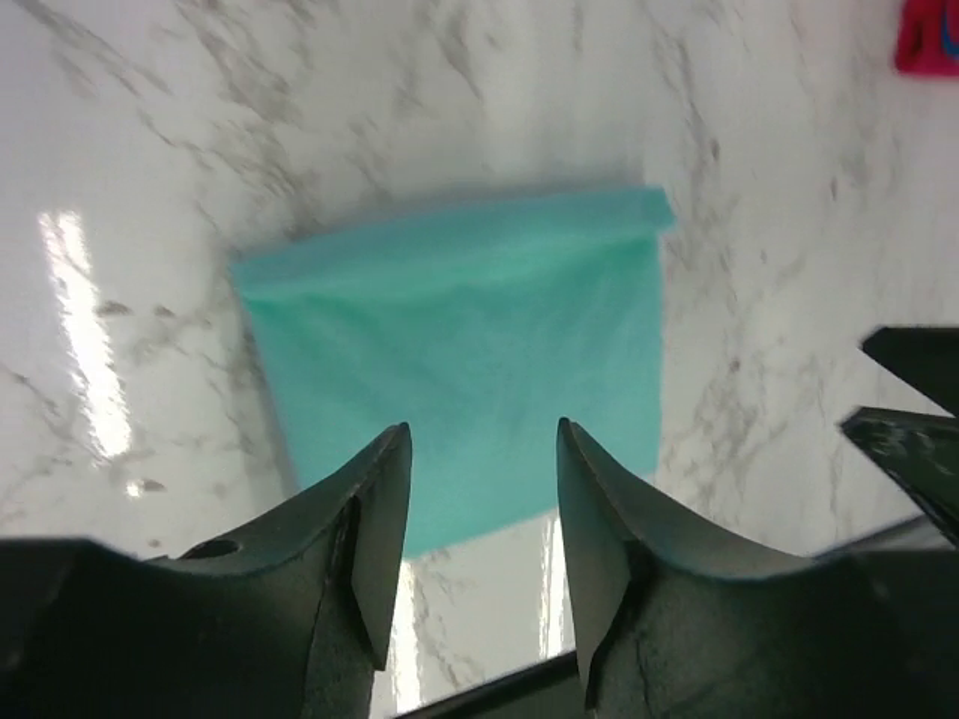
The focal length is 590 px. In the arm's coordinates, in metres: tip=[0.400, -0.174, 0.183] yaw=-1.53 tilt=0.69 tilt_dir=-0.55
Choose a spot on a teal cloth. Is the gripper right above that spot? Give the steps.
Teal cloth: at (481, 322)
Where the gripper would land: (347, 305)
Gap right in the image ≈ 0.070 m
Gap up in the image ≈ -0.016 m
Image right, in the arm's axes = (cos(yaw), sin(yaw)) = (cos(-1.53), sin(-1.53)) = (0.041, -0.999)
Image up, in the arm's axes = (-sin(yaw), cos(yaw)) = (0.999, 0.041)
Move = gap right × image right + gap up × image up = 0.070 × (0.041, -0.999) + (-0.016) × (0.999, 0.041) = (-0.013, -0.071) m
Target = tip + move = (0.400, -0.174) + (-0.013, -0.071) = (0.387, -0.245) m
Distance to move = √((-0.013)² + (-0.071)²) = 0.072 m
Lined up (within 0.02 m)? 0.072 ≥ 0.02, so no
